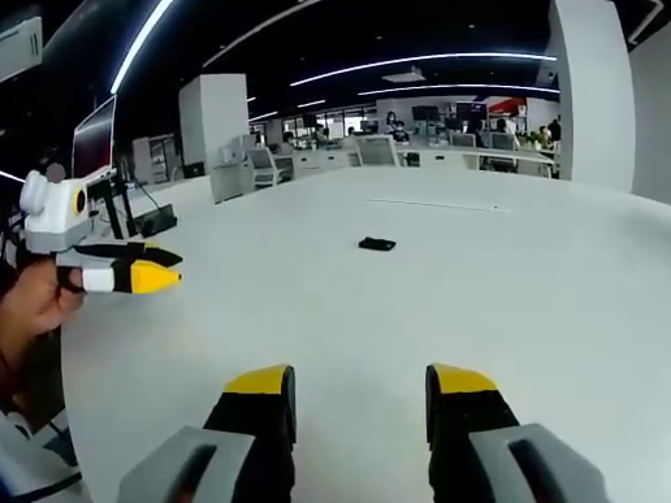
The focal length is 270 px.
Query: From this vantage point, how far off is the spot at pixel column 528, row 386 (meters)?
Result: 0.116
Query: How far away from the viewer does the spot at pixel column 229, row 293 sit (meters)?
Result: 0.263
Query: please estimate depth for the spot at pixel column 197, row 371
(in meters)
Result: 0.165
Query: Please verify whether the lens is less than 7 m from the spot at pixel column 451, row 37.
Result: yes
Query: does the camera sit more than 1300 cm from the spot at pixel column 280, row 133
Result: no
